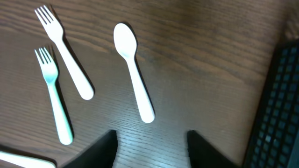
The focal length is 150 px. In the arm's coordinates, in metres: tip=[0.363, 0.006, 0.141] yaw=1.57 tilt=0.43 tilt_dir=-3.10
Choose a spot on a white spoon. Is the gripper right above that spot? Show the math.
White spoon: pixel (133, 70)
Where the gripper would land: (151, 102)
Offset right in the picture ≈ -0.029 m
Offset up in the picture ≈ 0.051 m
Picture right, in the arm's axes = (cos(yaw), sin(yaw)) = (cos(1.57), sin(1.57)) = (0.001, 1.000)
Picture up, in the arm's axes = (-sin(yaw), cos(yaw)) = (-1.000, 0.001)
Move = offset right × picture right + offset up × picture up = -0.029 × (0.001, 1.000) + 0.051 × (-1.000, 0.001) = (-0.051, -0.029) m
Target = tip + move = (0.363, 0.006) + (-0.051, -0.029) = (0.312, -0.023) m
Distance to move = √((-0.051)² + (-0.029)²) = 0.059 m
Lined up (within 0.02 m)? 0.059 ≥ 0.02, so no
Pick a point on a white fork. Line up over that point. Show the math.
White fork: pixel (65, 55)
Where the gripper would land: (151, 102)
Offset right in the picture ≈ -0.138 m
Offset up in the picture ≈ 0.074 m
Picture right, in the arm's axes = (cos(yaw), sin(yaw)) = (cos(1.57), sin(1.57)) = (0.001, 1.000)
Picture up, in the arm's axes = (-sin(yaw), cos(yaw)) = (-1.000, 0.001)
Move = offset right × picture right + offset up × picture up = -0.138 × (0.001, 1.000) + 0.074 × (-1.000, 0.001) = (-0.074, -0.138) m
Target = tip + move = (0.363, 0.006) + (-0.074, -0.138) = (0.289, -0.132) m
Distance to move = √((-0.074)² + (-0.138)²) = 0.157 m
Lined up already (within 0.02 m)? 0.157 ≥ 0.02, so no
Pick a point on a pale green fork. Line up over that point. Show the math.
Pale green fork: pixel (53, 97)
Where the gripper would land: (151, 102)
Offset right in the picture ≈ -0.160 m
Offset up in the picture ≈ 0.006 m
Picture right, in the arm's axes = (cos(yaw), sin(yaw)) = (cos(1.57), sin(1.57)) = (0.001, 1.000)
Picture up, in the arm's axes = (-sin(yaw), cos(yaw)) = (-1.000, 0.001)
Move = offset right × picture right + offset up × picture up = -0.160 × (0.001, 1.000) + 0.006 × (-1.000, 0.001) = (-0.006, -0.160) m
Target = tip + move = (0.363, 0.006) + (-0.006, -0.160) = (0.357, -0.154) m
Distance to move = √((-0.006)² + (-0.160)²) = 0.160 m
Lined up already (within 0.02 m)? 0.160 ≥ 0.02, so no
